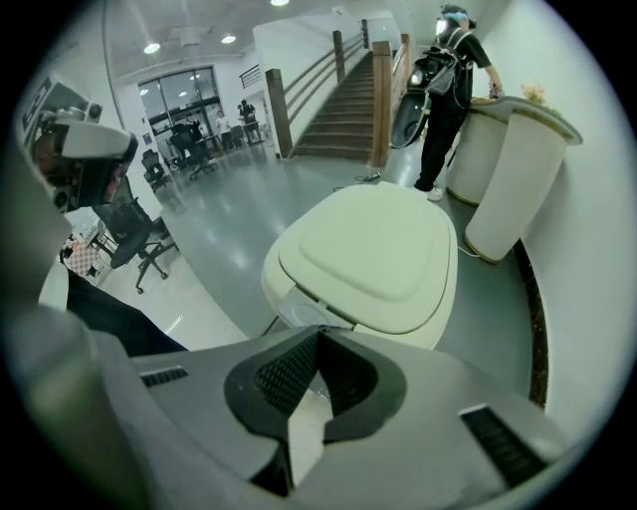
What depth does the camera see the lid at x=373, y=253 at? About 6.2 in.
The lid at x=373, y=253 is how far from the point at x=225, y=177? About 105.1 in.
Looking at this photo, what's the depth of the point at x=213, y=135? About 148.4 in.
Distance between the point at x=359, y=291 and the point at x=213, y=135 please About 255.5 in.
does the point at x=409, y=289 sit further than 3 in away from the lens Yes.
Let me know the depth of the point at x=359, y=291. About 5.1 in.
